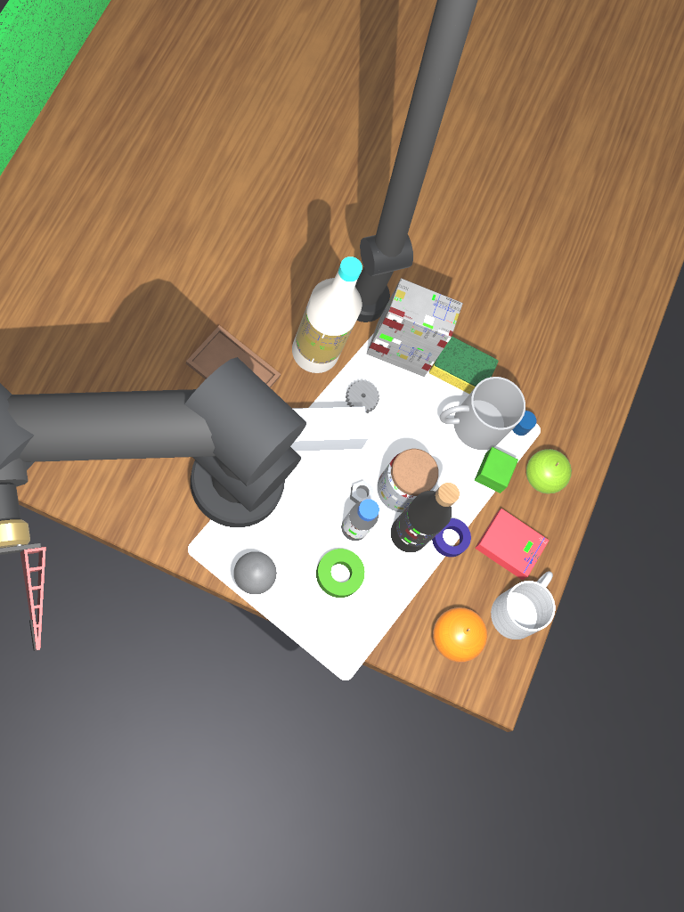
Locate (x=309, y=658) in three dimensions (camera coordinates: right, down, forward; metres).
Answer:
(-0.072, 0.448, 2.689)

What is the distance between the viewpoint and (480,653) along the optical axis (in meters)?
1.80

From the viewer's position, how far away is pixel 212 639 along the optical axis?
8.734 ft

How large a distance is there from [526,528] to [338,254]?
1.785 ft

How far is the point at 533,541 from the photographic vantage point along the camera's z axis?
1883 mm

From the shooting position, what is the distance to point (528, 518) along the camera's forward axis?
192.3cm

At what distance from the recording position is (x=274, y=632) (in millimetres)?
2692

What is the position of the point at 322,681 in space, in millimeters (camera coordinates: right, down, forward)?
(-42, 497, 2679)

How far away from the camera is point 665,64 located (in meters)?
2.25

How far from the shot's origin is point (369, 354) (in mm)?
1955

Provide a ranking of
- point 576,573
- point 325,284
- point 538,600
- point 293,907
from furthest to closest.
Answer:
1. point 576,573
2. point 293,907
3. point 538,600
4. point 325,284

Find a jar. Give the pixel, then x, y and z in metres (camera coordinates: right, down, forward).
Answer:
(407,478), at (0.097, 0.034, 1.795)

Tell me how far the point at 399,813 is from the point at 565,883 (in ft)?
1.29

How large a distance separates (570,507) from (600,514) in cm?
101.6

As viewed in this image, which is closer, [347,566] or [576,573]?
[347,566]

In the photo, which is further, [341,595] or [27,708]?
[27,708]

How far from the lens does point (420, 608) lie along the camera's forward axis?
6.056ft

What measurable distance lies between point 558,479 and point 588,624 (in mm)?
1037
